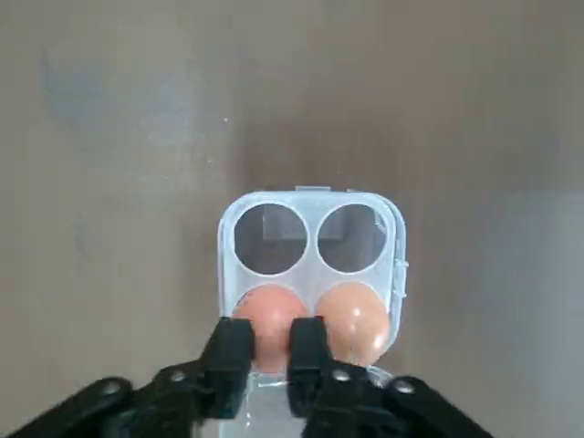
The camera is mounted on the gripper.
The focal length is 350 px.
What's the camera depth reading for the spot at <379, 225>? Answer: 0.209 m
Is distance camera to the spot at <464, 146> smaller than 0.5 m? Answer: Yes
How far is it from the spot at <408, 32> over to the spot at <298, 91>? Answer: 0.075 m
